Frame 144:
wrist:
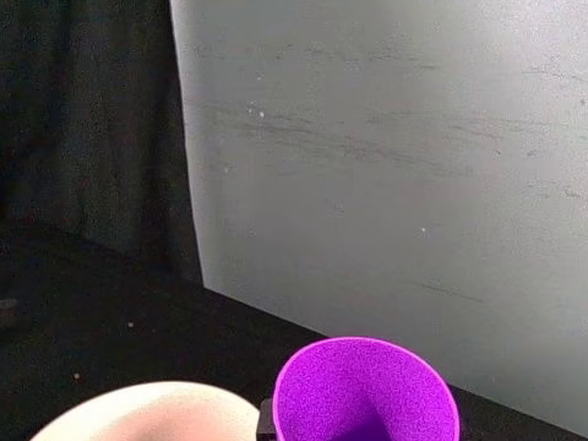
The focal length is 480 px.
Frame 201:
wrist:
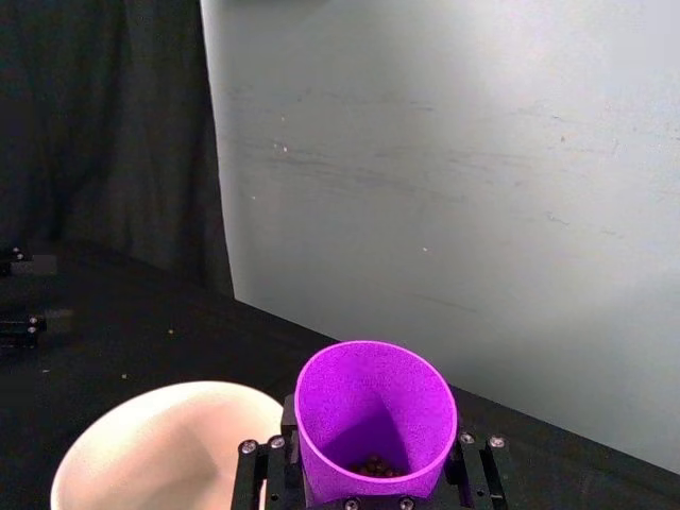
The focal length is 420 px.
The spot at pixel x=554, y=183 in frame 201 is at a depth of 610 millimeters.
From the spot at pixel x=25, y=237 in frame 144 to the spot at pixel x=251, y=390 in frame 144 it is 508 millimeters.
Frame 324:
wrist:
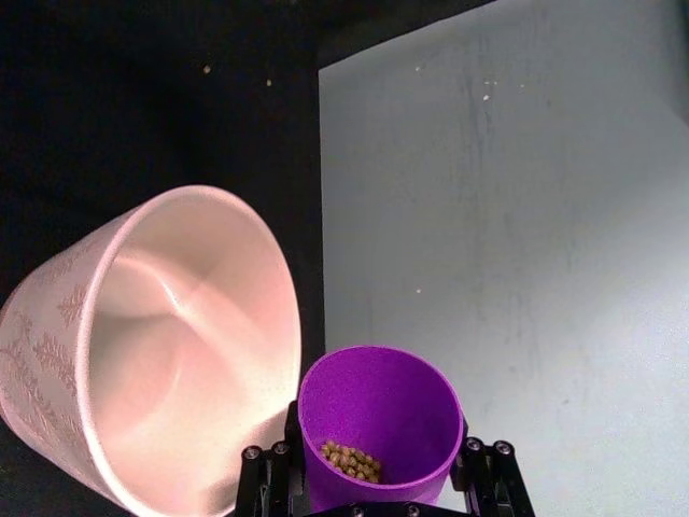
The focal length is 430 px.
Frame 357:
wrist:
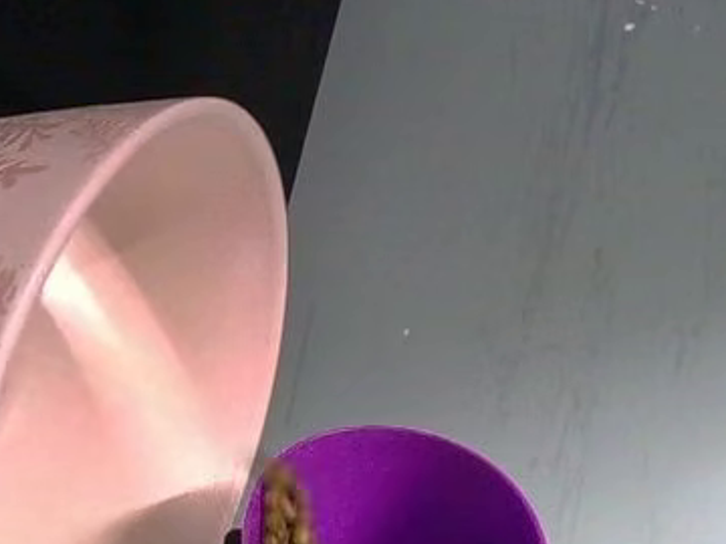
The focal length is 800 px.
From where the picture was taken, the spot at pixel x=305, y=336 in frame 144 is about 505 millimeters away.
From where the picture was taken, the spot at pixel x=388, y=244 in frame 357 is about 749 millimeters away.
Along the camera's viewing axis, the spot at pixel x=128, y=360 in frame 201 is 460 millimeters out.
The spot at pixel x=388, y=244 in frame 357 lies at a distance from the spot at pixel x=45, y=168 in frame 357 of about 632 millimeters.
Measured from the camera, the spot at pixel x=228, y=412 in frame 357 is 227 millimeters away.
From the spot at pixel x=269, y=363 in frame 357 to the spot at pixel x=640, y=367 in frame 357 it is 539 millimeters.
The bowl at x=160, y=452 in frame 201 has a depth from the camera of 293 millimeters.
